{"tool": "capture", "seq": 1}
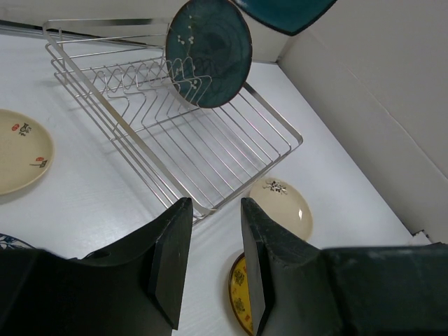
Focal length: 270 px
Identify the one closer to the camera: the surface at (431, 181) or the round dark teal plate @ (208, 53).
The round dark teal plate @ (208, 53)
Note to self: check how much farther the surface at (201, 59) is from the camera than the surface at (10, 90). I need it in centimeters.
9.7 cm
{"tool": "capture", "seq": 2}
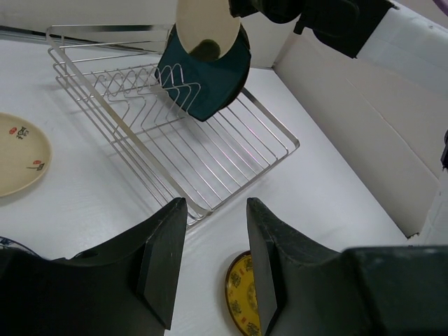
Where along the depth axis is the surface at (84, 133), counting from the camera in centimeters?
47.3 cm
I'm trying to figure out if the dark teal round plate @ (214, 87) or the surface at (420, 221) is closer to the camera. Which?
The dark teal round plate @ (214, 87)
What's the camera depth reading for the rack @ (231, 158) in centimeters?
61.3 cm
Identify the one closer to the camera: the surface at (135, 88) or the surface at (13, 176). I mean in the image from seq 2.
The surface at (13, 176)
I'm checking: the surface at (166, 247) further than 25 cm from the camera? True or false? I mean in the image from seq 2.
False
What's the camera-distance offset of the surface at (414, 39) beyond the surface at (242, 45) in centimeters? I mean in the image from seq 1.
18.5 cm
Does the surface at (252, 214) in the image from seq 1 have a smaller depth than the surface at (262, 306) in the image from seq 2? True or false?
False
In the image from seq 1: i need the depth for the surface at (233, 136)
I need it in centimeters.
63.9 cm
